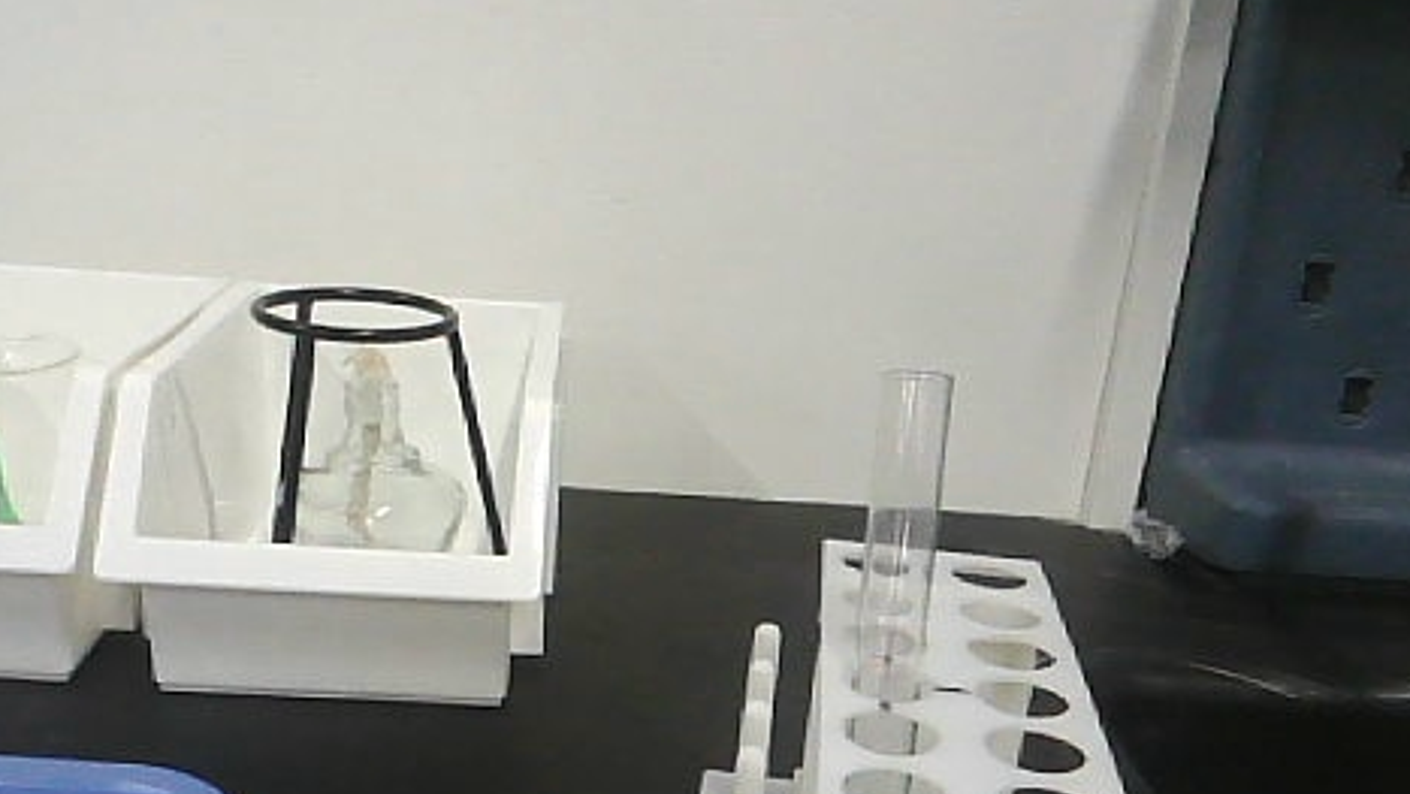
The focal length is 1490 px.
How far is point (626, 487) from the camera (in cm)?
82.9
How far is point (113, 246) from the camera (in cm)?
77.5
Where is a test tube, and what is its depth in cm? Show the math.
Pixel: (916, 397)
Endpoints: (883, 701), (917, 368)
Span in the image = sqrt((917 - 883)^2 + (701 - 368)^2) = 335 px
Actual span: about 8.7 cm
Depth = focal length * actual span / span in the image = 1490 * 8.7 / 335 = 38.7 cm
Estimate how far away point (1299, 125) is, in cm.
72.9
